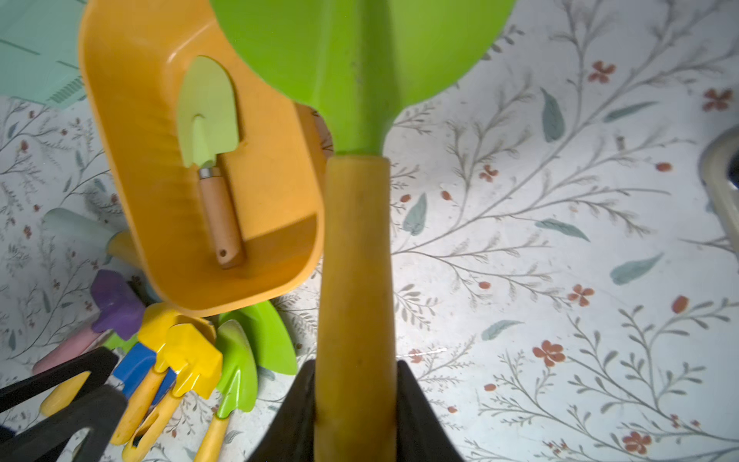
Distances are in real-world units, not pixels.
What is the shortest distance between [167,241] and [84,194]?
20.3 cm

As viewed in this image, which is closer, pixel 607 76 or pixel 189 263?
pixel 607 76

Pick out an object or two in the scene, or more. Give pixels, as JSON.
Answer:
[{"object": "shovel", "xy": [356, 240]}]

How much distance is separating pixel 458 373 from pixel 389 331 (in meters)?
0.190

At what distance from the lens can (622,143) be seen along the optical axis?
0.572 feet

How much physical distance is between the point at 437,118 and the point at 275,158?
0.480 ft

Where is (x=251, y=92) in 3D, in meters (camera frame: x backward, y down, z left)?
(-0.243, -0.117, 0.100)

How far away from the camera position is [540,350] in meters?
0.200

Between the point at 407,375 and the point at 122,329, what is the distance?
36.6 centimetres

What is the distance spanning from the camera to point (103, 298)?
0.298m

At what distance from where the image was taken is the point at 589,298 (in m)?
0.188

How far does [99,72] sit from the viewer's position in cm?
22.4

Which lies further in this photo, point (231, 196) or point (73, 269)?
point (73, 269)

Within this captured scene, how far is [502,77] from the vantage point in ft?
0.622

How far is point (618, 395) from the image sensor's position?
0.189 meters

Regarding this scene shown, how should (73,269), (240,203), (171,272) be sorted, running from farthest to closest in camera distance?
1. (73,269)
2. (240,203)
3. (171,272)

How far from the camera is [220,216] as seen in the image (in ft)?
0.781

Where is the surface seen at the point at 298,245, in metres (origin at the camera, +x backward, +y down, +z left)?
(-0.237, 0.016, 0.054)
